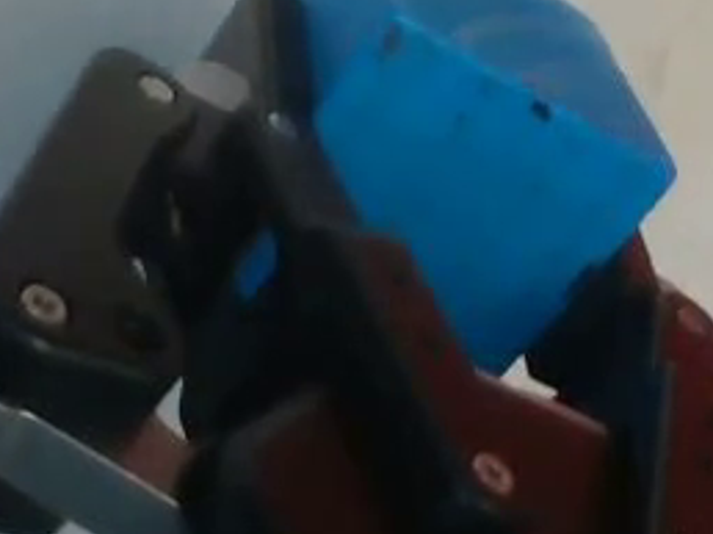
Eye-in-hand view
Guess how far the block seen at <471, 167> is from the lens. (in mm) It's about 204 millimeters away.
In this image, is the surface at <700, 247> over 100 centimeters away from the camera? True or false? false
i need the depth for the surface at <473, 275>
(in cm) It's about 21.2 centimeters away.
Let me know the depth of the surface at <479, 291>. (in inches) Maybe 8.4 inches.
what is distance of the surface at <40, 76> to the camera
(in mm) The surface at <40, 76> sits about 363 millimeters away.
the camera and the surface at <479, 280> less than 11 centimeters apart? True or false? false
